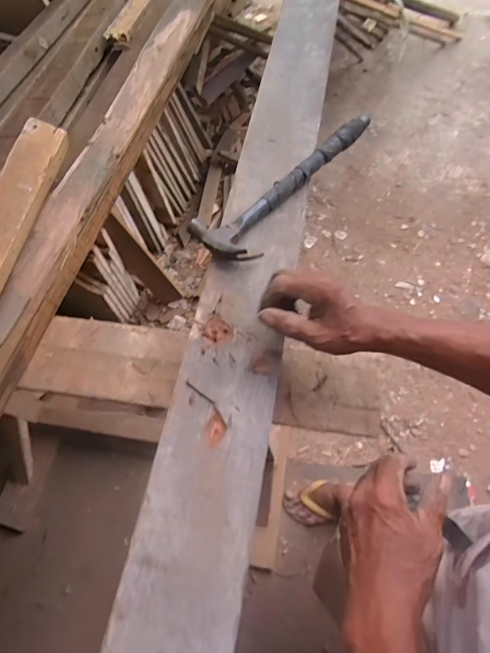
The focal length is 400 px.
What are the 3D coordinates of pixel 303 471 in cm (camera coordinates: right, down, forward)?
(17.2, 41.6, 124.0)

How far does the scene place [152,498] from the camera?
1.419ft

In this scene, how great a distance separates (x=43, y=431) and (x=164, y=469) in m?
0.935

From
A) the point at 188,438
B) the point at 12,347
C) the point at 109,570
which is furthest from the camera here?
the point at 109,570

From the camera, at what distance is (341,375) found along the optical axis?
52.8 centimetres

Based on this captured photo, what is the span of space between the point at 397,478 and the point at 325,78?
64.2 cm

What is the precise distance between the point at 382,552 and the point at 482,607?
0.093m

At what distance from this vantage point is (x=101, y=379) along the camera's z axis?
544mm

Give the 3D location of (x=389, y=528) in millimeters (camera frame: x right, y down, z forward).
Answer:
(123, 168, 364)

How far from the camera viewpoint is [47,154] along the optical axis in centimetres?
52.0

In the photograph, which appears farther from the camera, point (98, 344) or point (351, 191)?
point (351, 191)

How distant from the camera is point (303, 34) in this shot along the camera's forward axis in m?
0.675

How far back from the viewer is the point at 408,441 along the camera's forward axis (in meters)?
1.283

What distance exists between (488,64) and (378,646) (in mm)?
2172

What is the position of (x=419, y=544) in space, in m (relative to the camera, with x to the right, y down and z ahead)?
(0.148, 0.181, 0.365)

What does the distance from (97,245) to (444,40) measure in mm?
1838

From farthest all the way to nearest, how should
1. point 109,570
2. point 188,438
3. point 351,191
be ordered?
point 351,191, point 109,570, point 188,438

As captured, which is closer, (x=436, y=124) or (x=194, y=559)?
(x=194, y=559)

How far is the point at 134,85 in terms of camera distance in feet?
2.114

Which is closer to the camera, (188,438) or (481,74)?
(188,438)

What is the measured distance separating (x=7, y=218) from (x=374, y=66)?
2054 millimetres

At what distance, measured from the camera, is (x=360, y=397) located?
51.6 cm

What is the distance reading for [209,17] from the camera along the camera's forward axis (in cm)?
77.4
